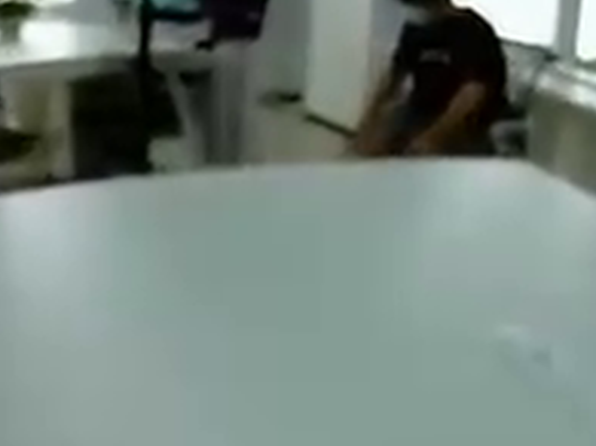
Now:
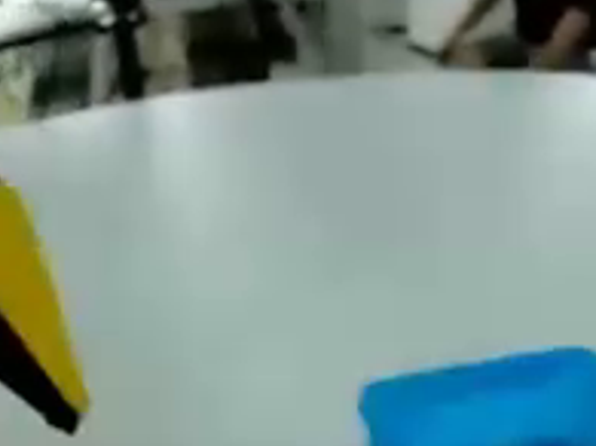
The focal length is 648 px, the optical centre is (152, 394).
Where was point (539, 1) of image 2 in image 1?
[437, 75]
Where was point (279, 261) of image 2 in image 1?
[55, 434]
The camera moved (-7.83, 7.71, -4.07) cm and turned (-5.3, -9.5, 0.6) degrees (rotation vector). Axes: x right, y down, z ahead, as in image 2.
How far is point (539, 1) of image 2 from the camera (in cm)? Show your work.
Match in image 1: (437, 75)
Lens distortion: too large to triangulate
Depth ≈ 163.2 cm
